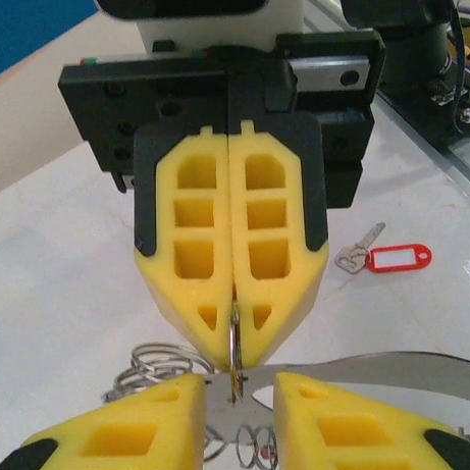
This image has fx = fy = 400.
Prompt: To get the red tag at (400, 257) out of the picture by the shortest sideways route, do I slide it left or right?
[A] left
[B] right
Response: [B] right

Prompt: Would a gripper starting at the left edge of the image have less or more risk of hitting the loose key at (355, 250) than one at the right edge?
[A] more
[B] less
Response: [B] less

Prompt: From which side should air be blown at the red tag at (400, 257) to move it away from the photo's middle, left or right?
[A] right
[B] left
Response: [B] left

